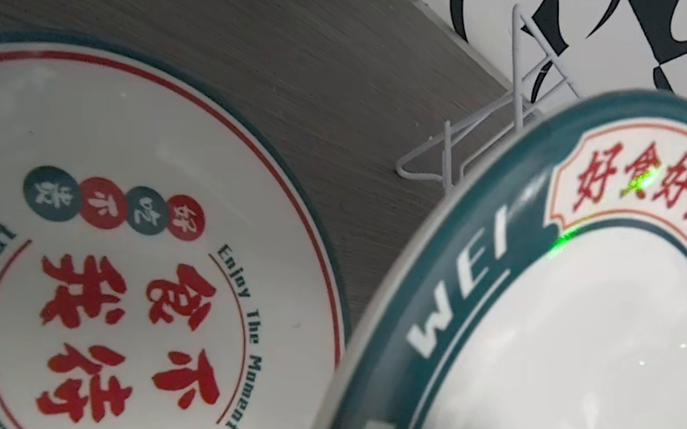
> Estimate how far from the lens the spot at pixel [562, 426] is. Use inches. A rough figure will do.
Approximately 5in.
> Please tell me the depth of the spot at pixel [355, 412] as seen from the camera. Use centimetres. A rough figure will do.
Approximately 7cm.
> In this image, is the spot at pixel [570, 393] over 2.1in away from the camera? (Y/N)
Y.
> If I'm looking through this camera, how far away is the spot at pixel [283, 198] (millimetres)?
Approximately 285mm.
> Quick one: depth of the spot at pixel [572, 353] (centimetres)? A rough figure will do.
Approximately 12cm.
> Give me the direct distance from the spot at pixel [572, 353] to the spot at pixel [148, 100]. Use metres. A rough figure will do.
Approximately 0.20m.
